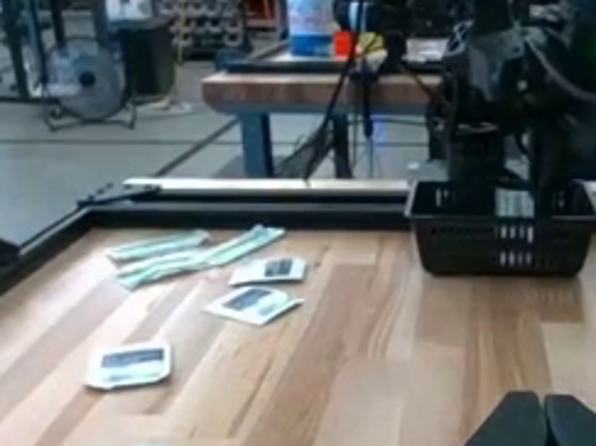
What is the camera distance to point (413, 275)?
63.7 centimetres

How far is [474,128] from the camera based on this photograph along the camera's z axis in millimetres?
695

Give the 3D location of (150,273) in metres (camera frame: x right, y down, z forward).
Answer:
(-0.114, 0.042, 0.680)

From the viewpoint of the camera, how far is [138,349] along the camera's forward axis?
55.0 centimetres

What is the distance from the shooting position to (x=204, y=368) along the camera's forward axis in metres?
0.517

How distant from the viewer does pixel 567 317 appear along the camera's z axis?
54.4 cm

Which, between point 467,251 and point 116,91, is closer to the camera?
point 467,251

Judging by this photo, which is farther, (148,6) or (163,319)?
(148,6)

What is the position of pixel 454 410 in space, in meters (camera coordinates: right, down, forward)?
(0.088, 0.107, 0.440)

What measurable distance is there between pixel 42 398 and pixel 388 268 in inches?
11.06

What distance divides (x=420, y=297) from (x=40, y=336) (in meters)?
0.263

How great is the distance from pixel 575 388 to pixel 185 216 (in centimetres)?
45.7

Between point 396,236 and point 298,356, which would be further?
point 396,236

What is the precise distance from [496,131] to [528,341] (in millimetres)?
245

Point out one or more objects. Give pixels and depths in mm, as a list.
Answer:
- basket (511,226): 611 mm

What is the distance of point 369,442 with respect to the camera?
0.419m

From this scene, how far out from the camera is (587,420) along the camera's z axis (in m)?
0.089

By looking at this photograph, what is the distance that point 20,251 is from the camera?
2.277 feet
